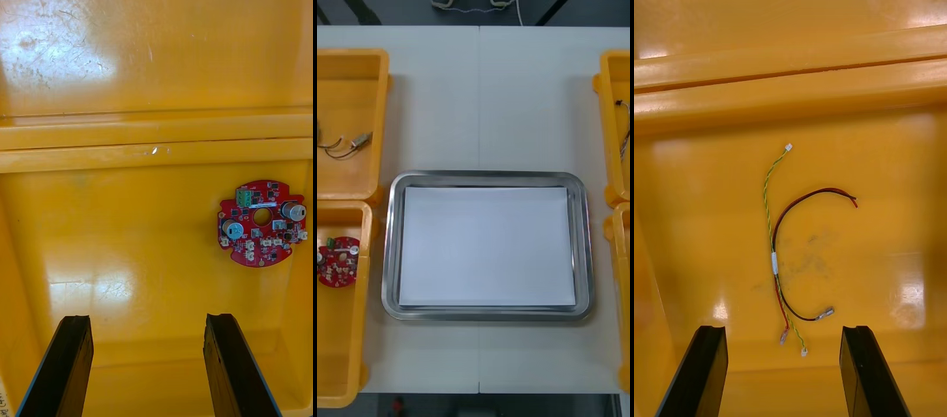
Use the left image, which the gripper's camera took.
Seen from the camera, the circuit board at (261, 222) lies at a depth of 26.0 centimeters.
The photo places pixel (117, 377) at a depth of 31.5 centimeters.
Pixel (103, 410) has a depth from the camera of 28.7 centimeters.
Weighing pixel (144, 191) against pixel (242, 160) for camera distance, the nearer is pixel (242, 160).
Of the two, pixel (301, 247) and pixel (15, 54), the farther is pixel (301, 247).
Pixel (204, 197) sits 25.5 centimeters from the camera.
